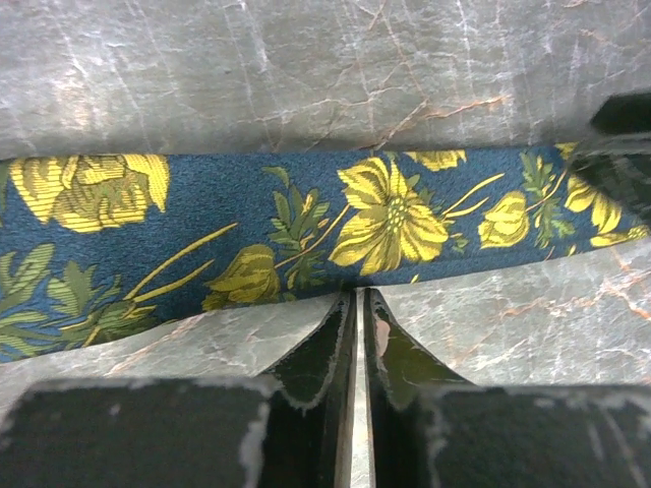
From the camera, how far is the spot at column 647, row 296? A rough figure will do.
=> Approximately 8 inches
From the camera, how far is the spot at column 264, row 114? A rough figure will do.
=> Approximately 5 inches
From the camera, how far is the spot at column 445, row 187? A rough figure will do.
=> Approximately 5 inches
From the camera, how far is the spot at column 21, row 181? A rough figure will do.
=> Approximately 4 inches
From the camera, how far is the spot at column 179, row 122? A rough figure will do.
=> Approximately 5 inches
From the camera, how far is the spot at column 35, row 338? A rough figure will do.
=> Approximately 4 inches
